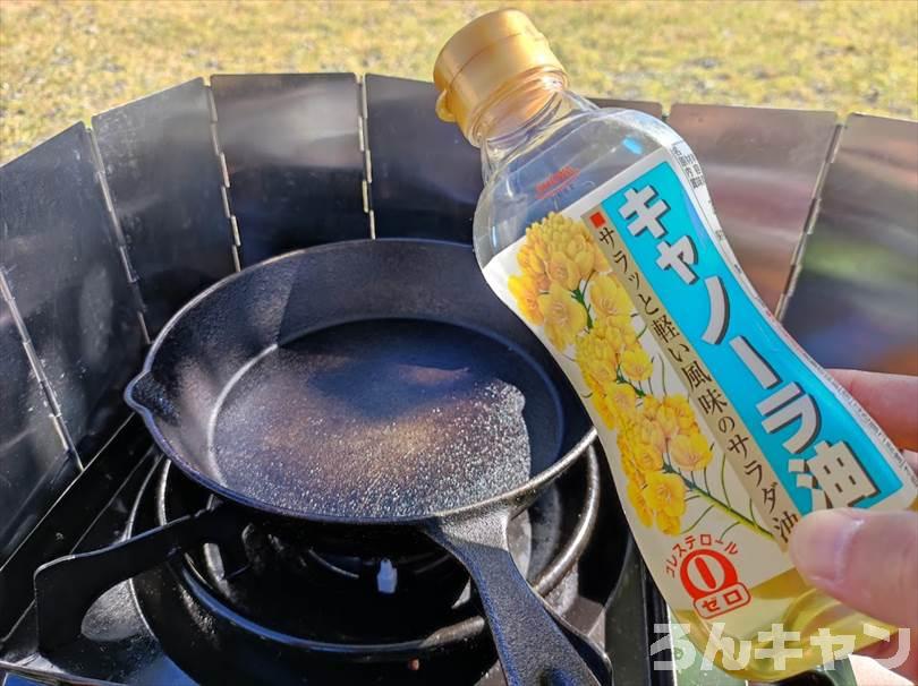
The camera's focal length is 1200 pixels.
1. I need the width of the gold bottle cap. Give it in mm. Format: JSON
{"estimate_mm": 35}
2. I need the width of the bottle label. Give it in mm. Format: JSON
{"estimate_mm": 57}
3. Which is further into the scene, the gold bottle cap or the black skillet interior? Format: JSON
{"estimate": "black skillet interior"}
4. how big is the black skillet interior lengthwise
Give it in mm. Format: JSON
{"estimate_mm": 173}
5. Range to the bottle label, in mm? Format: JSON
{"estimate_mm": 326}
